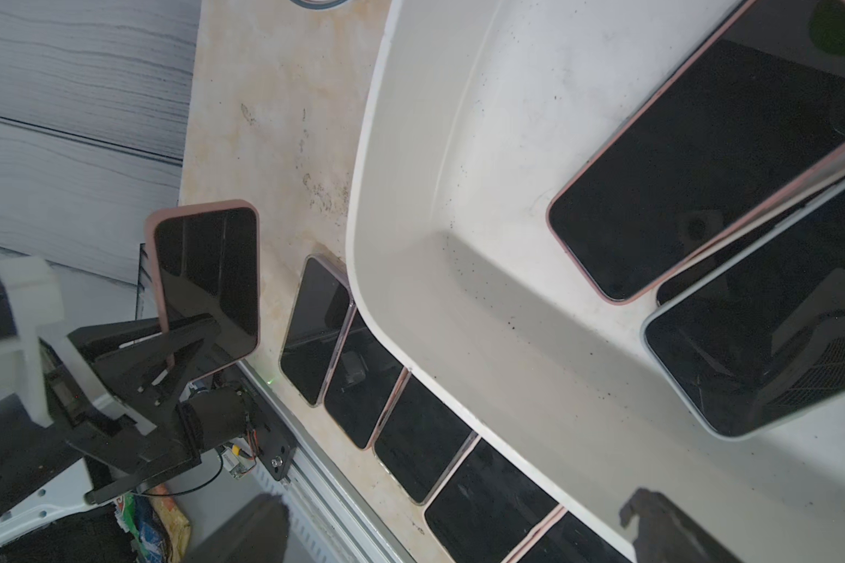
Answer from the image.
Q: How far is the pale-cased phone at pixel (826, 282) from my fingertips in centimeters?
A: 18.5 cm.
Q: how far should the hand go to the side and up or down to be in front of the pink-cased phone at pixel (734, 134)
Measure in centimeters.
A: Right by 12.8 cm, up by 7.0 cm.
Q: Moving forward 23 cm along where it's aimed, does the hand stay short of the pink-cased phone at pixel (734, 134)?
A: No.
